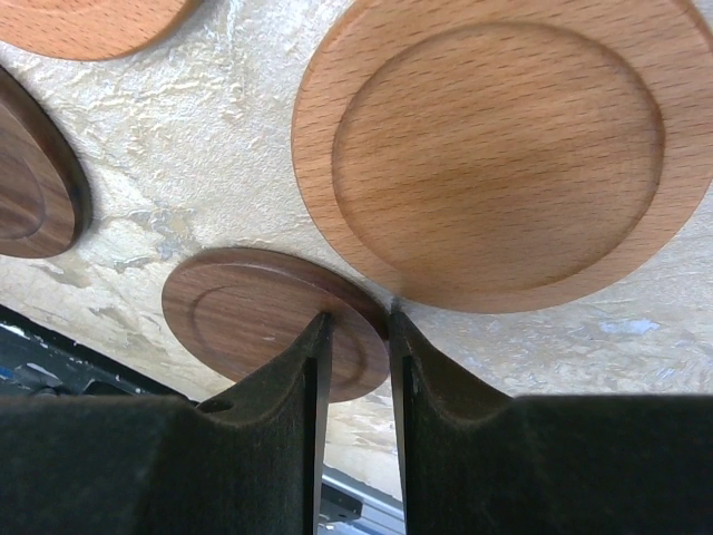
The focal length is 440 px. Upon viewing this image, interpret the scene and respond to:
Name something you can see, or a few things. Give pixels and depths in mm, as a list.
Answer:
- orange coaster [501, 146]: 91 mm

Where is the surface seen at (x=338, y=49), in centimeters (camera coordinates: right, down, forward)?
(-0.5, -4.3, 8.4)

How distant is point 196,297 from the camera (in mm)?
156

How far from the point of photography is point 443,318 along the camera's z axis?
0.480 ft

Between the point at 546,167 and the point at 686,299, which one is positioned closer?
the point at 546,167

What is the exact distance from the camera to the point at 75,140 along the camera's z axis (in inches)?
4.77

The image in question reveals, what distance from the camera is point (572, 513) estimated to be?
0.030m

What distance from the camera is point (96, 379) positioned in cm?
24.2

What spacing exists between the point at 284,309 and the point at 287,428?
87 mm

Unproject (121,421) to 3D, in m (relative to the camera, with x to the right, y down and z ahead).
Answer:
(-0.019, 0.012, 0.034)

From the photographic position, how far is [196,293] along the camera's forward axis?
15.4 centimetres

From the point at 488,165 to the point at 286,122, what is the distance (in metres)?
0.048

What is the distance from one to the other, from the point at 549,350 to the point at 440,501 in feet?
0.320

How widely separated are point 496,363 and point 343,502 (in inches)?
8.26

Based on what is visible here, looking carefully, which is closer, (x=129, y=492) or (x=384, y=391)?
(x=129, y=492)

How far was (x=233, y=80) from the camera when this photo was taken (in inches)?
3.87

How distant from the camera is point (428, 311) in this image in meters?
0.145

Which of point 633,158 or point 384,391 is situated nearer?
point 633,158
